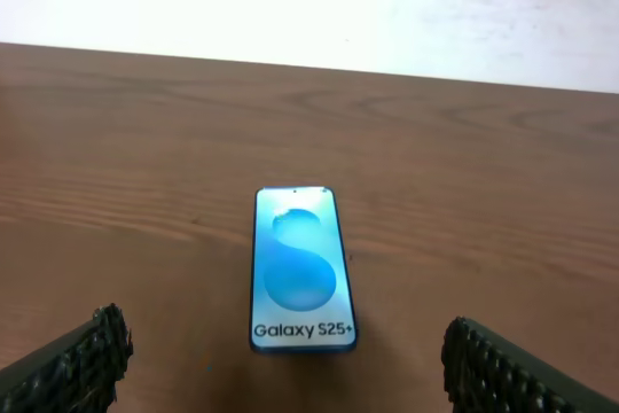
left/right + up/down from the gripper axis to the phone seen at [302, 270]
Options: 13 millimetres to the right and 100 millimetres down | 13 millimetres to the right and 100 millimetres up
13 millimetres to the right and 100 millimetres down

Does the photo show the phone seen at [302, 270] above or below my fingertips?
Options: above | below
above

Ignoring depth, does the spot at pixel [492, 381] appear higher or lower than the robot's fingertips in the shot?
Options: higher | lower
lower

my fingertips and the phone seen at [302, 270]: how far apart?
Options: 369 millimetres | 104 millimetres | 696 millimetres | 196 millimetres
196 millimetres

